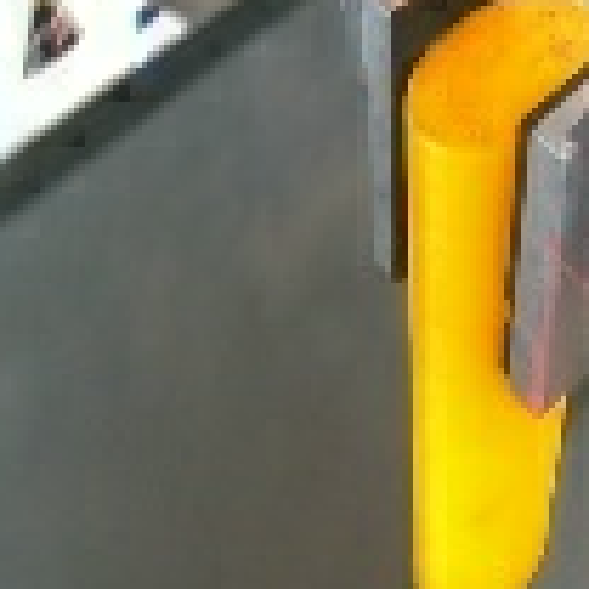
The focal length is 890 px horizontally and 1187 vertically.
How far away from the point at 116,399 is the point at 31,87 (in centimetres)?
20.1

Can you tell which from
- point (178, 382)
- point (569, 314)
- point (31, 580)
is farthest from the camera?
point (178, 382)

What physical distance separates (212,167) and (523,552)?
0.26 metres

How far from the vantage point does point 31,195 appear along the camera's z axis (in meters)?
0.38

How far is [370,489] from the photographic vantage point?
1.400 feet

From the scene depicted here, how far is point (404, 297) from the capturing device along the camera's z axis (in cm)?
44.5

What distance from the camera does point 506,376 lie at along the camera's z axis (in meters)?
0.14

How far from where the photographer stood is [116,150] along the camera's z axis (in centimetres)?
39.4

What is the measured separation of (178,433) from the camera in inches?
15.42

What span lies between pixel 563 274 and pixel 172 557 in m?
0.29

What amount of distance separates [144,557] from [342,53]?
20.1 centimetres

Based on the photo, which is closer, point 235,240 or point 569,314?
point 569,314

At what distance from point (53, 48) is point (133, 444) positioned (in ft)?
0.73

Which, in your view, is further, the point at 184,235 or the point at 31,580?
the point at 184,235

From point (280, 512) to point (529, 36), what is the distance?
0.954ft

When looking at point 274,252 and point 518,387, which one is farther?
point 274,252

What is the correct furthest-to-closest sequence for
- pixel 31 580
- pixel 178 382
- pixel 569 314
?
1. pixel 178 382
2. pixel 31 580
3. pixel 569 314

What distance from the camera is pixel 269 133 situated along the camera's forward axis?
1.389 feet

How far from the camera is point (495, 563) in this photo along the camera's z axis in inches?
6.92

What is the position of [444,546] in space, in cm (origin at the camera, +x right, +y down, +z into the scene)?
(3.0, 3.8, 17.6)

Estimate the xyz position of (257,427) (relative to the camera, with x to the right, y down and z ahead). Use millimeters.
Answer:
(-16, 46, 407)

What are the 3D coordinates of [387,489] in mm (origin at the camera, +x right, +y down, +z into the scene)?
(46, 72, 431)

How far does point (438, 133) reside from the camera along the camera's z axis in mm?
128
